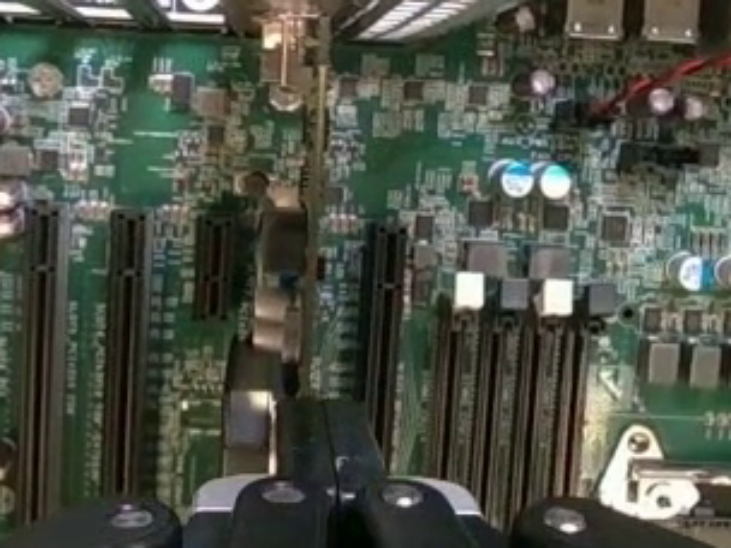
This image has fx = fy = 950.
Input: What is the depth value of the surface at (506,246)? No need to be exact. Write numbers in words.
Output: twenty-four centimetres
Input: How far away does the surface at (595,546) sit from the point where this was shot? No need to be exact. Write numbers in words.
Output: eleven centimetres
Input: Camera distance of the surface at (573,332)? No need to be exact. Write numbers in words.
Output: twenty-four centimetres
